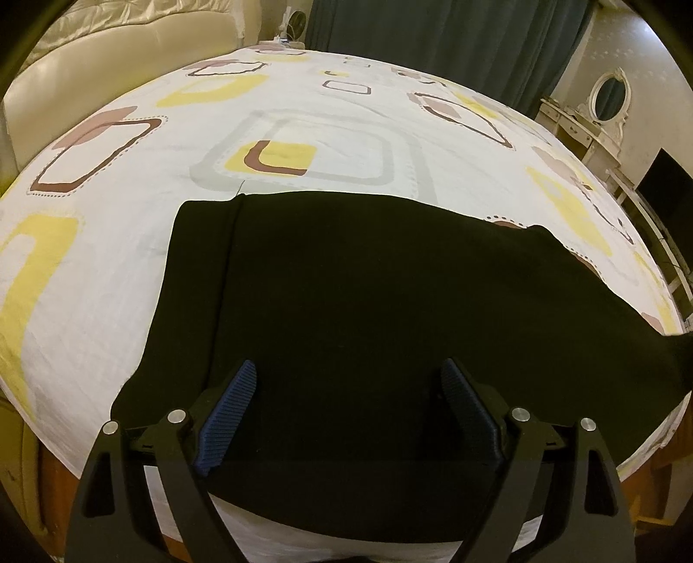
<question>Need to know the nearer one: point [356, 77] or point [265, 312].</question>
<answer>point [265, 312]</answer>
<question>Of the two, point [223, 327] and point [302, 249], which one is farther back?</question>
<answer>point [302, 249]</answer>
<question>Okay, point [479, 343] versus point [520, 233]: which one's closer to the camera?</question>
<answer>point [479, 343]</answer>
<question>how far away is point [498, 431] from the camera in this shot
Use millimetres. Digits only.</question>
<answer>60</answer>
